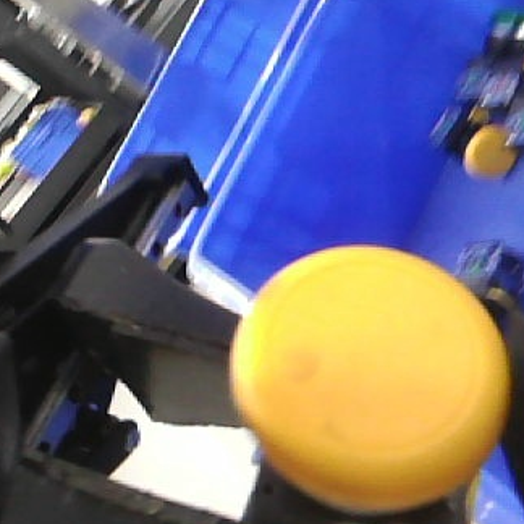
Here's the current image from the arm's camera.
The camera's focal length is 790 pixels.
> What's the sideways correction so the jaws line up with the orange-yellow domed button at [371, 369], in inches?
right 0.6
